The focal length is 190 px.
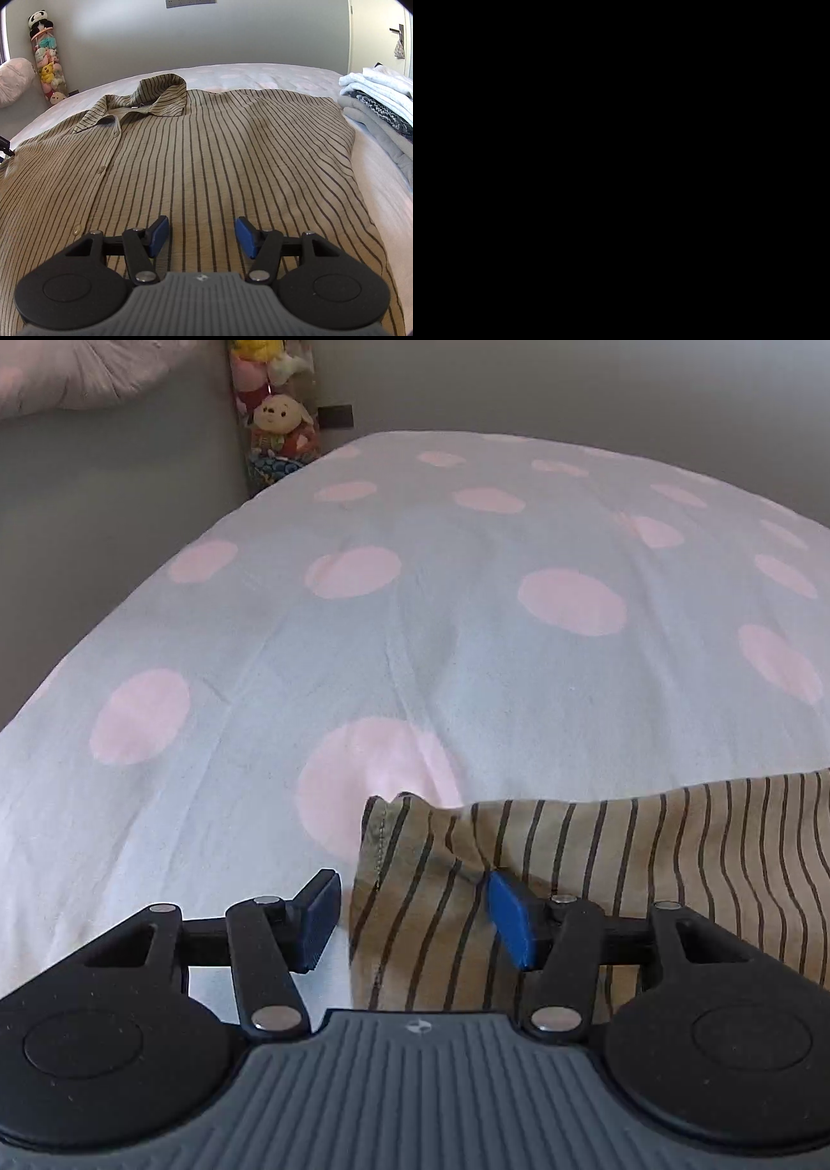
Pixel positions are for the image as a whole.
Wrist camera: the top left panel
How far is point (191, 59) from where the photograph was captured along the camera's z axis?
58.64 inches

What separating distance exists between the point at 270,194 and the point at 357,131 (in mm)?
259

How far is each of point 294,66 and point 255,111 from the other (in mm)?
767

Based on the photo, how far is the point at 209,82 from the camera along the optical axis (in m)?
0.558

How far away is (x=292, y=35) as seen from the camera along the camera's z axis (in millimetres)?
1318

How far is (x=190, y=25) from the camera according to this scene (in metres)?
1.297

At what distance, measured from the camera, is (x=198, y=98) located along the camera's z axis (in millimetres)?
402

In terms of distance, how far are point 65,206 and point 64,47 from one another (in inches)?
81.24

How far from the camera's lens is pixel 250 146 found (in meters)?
0.250

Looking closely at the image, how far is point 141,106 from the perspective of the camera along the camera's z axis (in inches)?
16.92

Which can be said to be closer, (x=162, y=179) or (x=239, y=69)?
(x=162, y=179)

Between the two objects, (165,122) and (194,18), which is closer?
(165,122)

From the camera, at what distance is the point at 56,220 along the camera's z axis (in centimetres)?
17.7

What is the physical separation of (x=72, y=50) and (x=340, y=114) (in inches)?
84.58

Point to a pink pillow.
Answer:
[15,80]

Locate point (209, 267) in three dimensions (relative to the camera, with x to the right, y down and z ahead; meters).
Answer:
(0.005, 0.070, 0.132)

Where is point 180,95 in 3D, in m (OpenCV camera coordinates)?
(-0.052, -0.181, 0.419)

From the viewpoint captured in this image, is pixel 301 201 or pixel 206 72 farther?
pixel 206 72
